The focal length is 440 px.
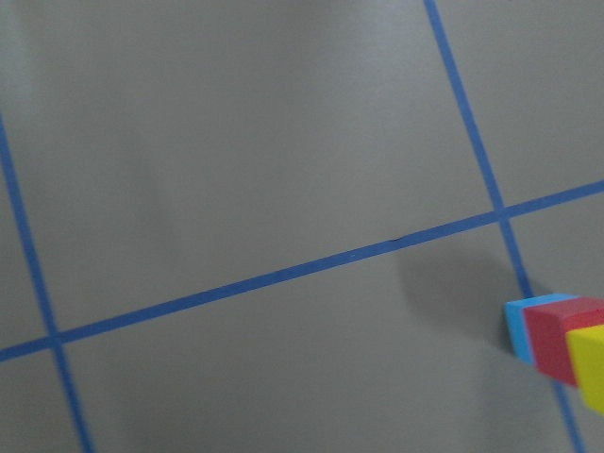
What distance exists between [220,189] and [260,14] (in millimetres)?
159

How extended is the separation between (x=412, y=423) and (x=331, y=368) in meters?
0.083

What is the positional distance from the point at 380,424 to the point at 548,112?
0.309 m

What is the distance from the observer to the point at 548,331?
11.94 inches

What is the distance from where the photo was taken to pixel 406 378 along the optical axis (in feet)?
1.219

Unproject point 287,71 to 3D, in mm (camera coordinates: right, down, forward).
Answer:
(-13, -138, 384)

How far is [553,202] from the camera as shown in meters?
0.384

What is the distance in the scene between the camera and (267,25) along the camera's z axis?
38.6 centimetres

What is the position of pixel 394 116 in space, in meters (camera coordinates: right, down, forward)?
(0.081, -0.098, 0.384)

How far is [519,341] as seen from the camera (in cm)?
35.8

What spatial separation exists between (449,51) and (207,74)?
21.5 cm

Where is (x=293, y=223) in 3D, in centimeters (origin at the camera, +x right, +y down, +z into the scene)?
(-0.8, -0.4, 37.7)

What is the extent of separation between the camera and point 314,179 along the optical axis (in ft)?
1.244

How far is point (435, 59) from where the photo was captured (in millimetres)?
388

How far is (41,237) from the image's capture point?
0.371 metres

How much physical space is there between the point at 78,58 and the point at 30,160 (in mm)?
98

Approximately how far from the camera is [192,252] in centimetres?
37.3

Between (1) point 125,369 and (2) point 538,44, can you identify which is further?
(2) point 538,44

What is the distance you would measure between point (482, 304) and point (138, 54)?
1.211ft
